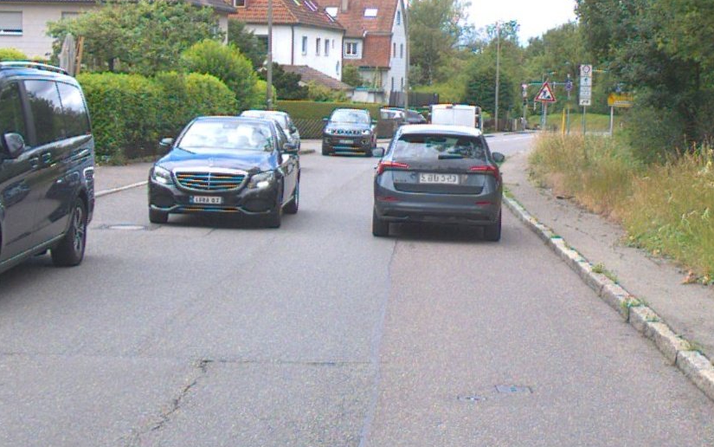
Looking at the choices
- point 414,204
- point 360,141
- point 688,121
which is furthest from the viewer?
point 360,141

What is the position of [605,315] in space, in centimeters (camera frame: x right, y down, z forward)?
(209, 74, 1169)

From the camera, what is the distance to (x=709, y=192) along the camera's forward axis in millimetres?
14647

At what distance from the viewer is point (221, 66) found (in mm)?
45858

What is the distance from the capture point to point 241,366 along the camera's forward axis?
8.92 metres

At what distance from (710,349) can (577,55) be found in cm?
5155

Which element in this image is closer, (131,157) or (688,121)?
(131,157)

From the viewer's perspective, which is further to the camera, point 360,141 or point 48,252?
point 360,141

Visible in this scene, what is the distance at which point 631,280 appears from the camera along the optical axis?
13.2 metres

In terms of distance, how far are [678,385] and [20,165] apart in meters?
5.93

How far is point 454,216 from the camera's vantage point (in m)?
17.6

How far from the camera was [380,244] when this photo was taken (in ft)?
57.1

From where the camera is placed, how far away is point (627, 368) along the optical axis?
9.09 meters

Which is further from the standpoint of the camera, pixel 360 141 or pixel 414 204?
pixel 360 141

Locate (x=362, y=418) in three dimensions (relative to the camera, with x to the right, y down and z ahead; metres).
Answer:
(0.03, 0.96, 7.37)

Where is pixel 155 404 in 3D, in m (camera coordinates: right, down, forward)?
(-1.07, 0.92, 7.66)

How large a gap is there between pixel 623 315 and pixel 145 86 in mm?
24543

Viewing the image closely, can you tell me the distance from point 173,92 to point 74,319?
2752cm

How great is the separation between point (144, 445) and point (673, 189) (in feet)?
33.5

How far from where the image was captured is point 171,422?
726cm

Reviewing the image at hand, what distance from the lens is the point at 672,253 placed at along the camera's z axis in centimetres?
1604

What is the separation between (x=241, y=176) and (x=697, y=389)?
37.1 feet

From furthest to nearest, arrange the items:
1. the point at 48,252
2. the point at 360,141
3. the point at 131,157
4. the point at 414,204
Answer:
the point at 360,141 > the point at 131,157 > the point at 414,204 > the point at 48,252
